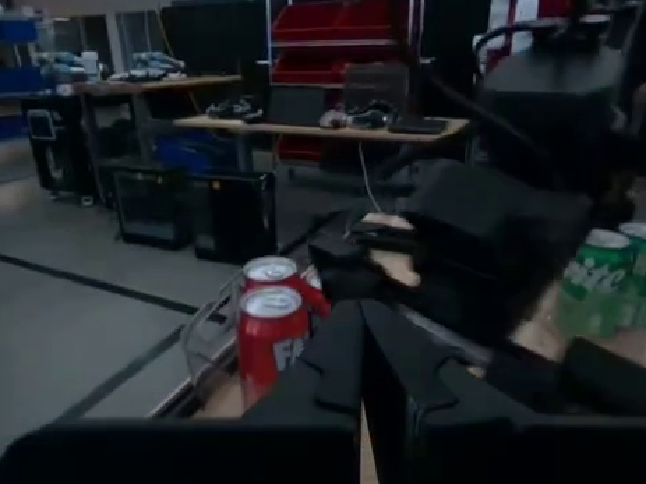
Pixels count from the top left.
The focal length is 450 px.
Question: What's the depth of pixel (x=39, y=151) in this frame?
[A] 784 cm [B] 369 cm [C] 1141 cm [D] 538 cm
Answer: [B] 369 cm

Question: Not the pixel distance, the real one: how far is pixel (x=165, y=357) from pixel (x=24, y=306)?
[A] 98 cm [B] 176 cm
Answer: [A] 98 cm

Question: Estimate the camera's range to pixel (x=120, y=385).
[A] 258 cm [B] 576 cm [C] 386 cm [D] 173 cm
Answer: [D] 173 cm

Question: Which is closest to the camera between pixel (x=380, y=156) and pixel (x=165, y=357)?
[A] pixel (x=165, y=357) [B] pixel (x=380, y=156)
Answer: [A] pixel (x=165, y=357)

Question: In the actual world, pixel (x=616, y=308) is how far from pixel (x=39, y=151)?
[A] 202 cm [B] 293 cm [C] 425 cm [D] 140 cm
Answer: [C] 425 cm

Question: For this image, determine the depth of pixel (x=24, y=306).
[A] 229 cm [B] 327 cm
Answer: [A] 229 cm

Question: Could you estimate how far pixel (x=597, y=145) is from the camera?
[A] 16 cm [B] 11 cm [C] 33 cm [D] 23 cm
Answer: [D] 23 cm

